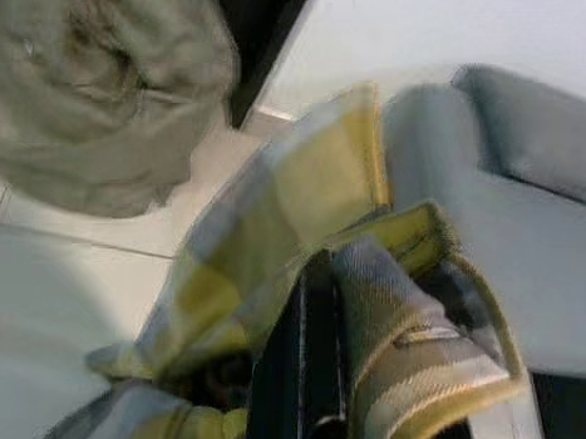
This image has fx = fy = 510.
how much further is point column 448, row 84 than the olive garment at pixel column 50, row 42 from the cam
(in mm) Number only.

378

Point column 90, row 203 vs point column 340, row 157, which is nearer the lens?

point column 340, row 157

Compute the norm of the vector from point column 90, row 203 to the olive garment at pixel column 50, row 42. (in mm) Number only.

329

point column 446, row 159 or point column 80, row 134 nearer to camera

point column 80, row 134

